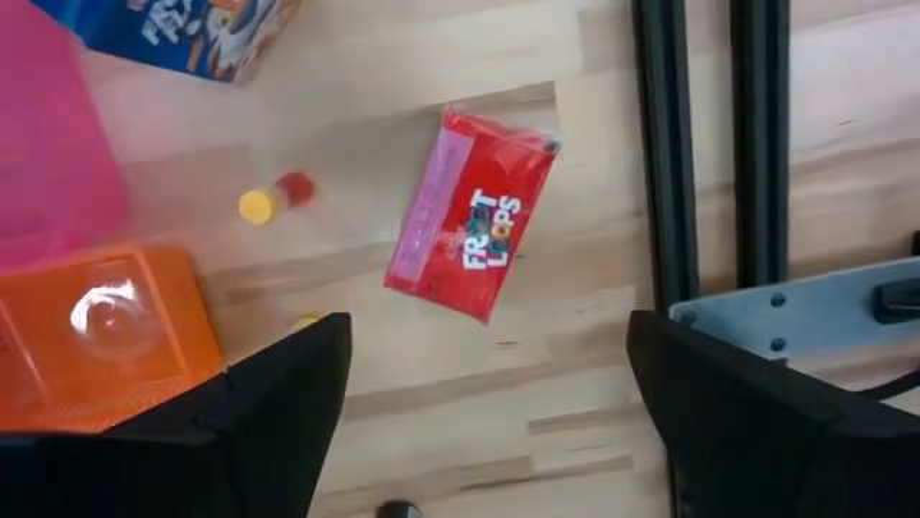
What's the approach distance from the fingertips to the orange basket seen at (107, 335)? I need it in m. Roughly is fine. 0.17 metres
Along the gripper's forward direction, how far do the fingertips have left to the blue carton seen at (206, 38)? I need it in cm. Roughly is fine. 12 centimetres
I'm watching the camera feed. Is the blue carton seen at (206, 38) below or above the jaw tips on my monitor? above
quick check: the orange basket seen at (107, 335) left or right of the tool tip left
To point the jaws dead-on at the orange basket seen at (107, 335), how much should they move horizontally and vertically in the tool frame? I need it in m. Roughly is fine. left 0.24 metres, then down 0.10 metres
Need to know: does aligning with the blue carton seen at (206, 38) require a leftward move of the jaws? yep
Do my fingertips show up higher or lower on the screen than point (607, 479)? higher
